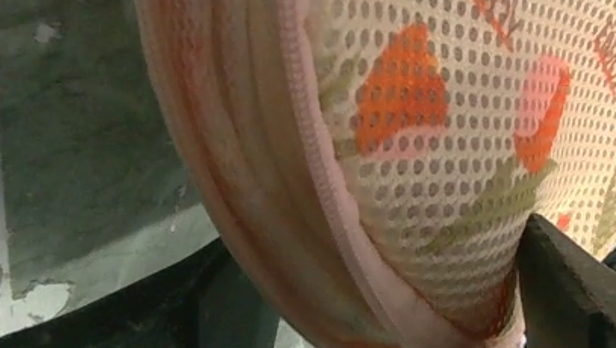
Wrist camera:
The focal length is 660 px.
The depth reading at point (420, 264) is 4.3 inches.
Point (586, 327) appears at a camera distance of 3.1 inches.
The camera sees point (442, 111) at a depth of 4.0 inches.
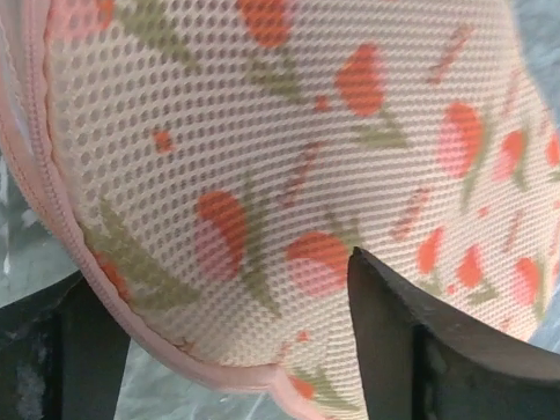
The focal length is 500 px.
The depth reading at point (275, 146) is 5.2 inches.
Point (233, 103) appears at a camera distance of 4.7 inches.
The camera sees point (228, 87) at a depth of 4.6 inches.
